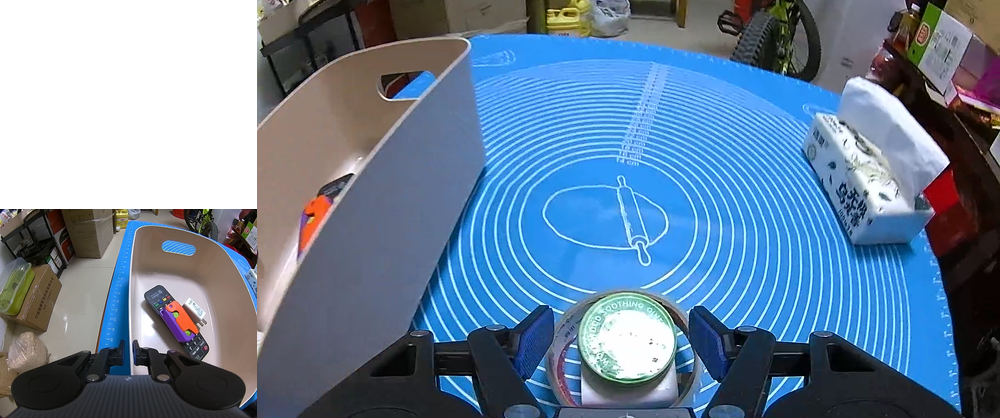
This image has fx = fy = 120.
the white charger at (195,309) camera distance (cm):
20.0
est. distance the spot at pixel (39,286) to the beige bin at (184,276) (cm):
74.0
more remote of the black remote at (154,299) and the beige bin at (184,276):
beige bin
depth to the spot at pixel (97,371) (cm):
6.4
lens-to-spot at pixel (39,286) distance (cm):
55.7
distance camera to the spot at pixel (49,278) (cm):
63.3
